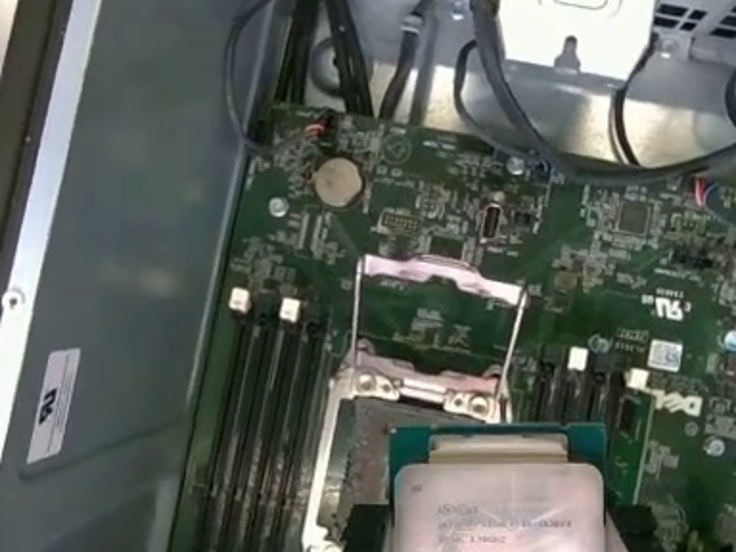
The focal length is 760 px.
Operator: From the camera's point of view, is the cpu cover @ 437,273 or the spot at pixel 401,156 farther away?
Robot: spot at pixel 401,156
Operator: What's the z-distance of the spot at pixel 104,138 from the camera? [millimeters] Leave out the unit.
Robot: 203
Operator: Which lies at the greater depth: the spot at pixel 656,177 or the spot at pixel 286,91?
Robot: spot at pixel 286,91
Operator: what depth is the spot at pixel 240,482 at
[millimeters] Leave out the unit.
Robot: 321
